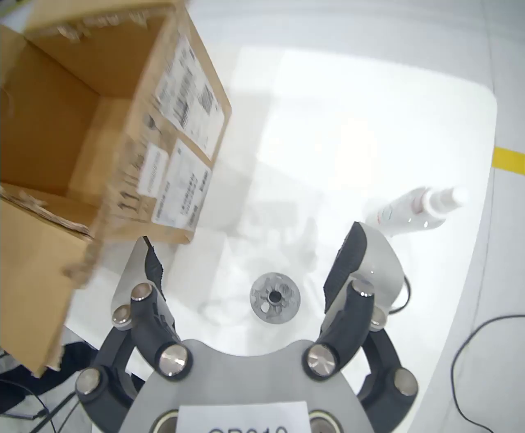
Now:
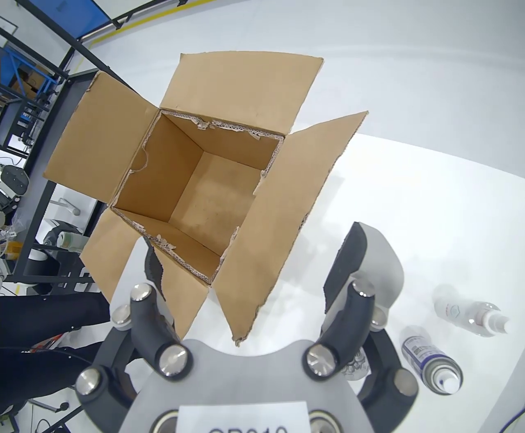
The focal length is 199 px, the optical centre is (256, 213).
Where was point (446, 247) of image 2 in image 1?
[368, 154]
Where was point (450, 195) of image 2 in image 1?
[369, 98]
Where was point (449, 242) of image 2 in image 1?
[372, 148]
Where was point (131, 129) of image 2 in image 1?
out of view
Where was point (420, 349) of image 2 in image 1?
hidden
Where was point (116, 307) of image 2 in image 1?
on the gripper
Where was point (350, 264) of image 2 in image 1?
on the gripper
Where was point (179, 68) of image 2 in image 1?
out of view
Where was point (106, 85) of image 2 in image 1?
out of view
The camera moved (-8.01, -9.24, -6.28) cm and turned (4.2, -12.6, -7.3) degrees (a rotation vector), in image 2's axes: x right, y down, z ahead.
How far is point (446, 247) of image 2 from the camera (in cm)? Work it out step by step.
Same point in image 1: (368, 154)
Lens distortion: too large to triangulate
Depth ≈ 29.4 cm
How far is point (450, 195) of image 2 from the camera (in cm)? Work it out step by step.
Same point in image 1: (369, 98)
Lens distortion: too large to triangulate
Depth ≈ 30.4 cm
